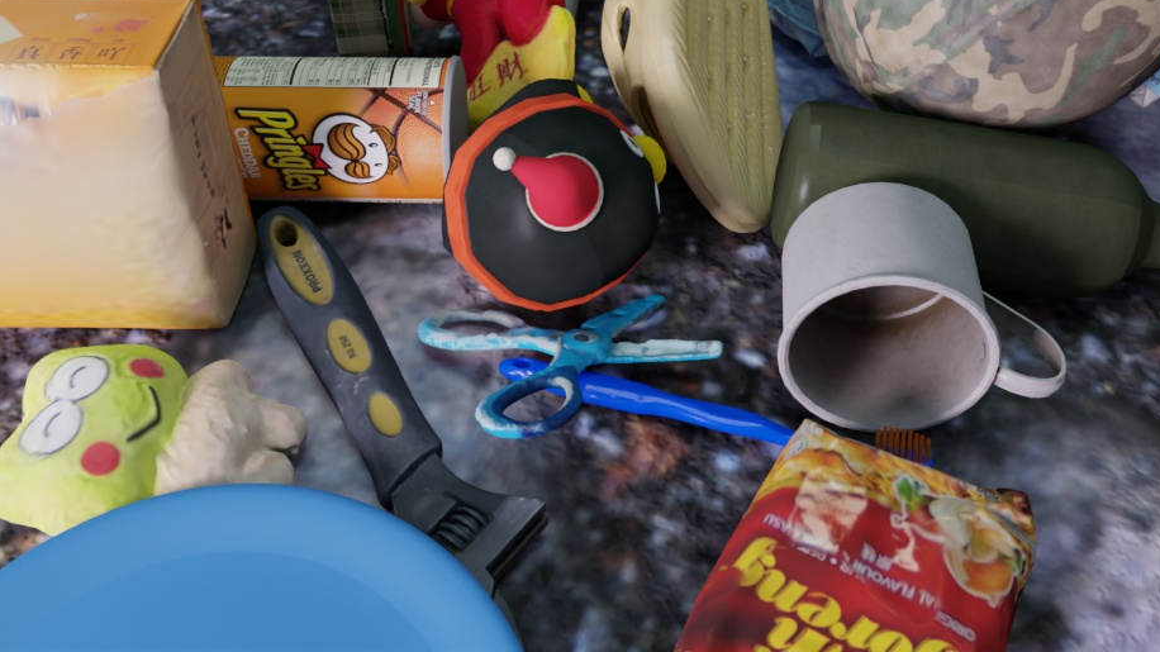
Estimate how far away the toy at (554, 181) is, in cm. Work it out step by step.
Edges: (553, 79), (553, 311)
Actual span ~ 10.1 cm
Span in the image = 311 - 79 = 232 px
Focal length ~ 1160 px
Depth = focal length * actual span / span in the image = 1160 * 10.1 / 232 = 50.5 cm
